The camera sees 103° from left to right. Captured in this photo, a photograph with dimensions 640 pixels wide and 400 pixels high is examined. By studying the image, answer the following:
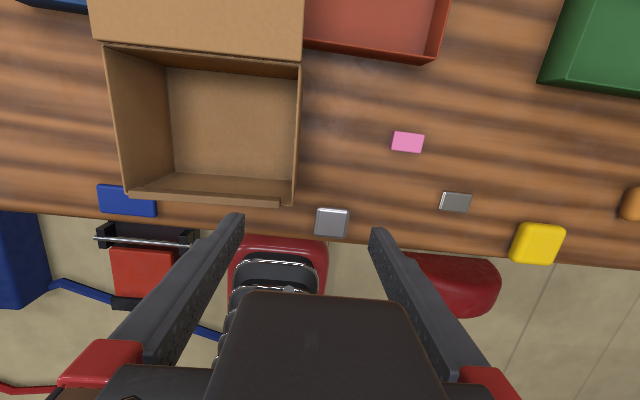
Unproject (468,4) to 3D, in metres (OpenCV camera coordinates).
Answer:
(0.207, -0.273, 0.359)

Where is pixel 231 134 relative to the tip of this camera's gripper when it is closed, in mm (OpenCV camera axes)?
(-130, -122, 232)

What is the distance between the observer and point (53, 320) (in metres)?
1.411

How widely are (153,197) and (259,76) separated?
22.0 cm

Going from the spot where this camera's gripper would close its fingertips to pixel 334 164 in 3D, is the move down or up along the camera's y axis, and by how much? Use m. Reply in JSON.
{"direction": "up", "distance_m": 0.079}

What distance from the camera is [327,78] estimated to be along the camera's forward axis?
1.254 feet

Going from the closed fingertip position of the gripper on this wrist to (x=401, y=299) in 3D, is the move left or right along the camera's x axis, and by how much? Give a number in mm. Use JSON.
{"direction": "right", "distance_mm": 42}

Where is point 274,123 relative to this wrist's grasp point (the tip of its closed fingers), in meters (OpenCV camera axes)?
(-0.063, -0.139, 0.230)

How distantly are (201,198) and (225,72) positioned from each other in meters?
0.198

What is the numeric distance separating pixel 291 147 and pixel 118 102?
21.8 centimetres

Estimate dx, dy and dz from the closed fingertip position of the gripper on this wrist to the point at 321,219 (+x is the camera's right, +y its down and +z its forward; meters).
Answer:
(0.010, 0.012, 0.268)

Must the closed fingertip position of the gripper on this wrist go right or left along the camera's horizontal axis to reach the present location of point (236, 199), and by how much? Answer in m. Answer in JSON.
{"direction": "left", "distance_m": 0.088}

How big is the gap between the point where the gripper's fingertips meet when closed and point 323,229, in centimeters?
27.6

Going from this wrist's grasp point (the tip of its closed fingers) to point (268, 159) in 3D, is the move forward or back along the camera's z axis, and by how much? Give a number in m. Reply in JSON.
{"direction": "forward", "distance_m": 0.247}

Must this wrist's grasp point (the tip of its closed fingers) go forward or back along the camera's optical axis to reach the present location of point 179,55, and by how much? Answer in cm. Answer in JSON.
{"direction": "forward", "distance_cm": 10.3}

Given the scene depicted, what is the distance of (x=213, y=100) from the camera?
15.08 inches

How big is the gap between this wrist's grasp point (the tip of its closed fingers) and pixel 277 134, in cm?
27.2

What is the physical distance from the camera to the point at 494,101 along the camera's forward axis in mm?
402

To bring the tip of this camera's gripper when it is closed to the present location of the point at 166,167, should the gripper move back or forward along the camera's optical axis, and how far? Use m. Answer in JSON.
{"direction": "forward", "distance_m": 0.221}

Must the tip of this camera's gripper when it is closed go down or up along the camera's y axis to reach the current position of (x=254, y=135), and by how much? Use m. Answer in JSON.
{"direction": "up", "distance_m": 0.121}
